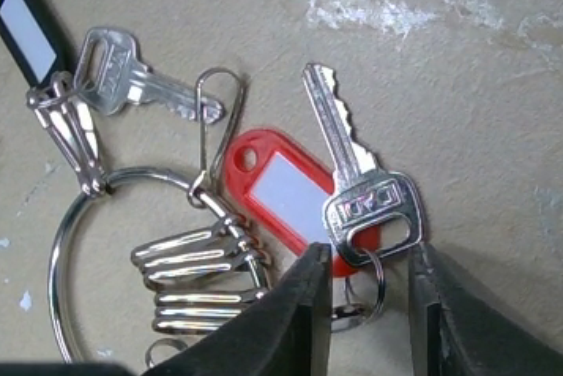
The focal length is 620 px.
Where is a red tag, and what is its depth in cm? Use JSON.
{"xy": [275, 179], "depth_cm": 16.5}
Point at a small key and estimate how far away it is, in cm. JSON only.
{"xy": [372, 195], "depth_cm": 15.6}
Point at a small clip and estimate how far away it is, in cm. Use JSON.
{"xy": [65, 116], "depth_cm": 19.1}
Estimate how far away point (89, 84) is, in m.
0.188
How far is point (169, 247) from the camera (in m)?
0.182
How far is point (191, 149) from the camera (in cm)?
17.8
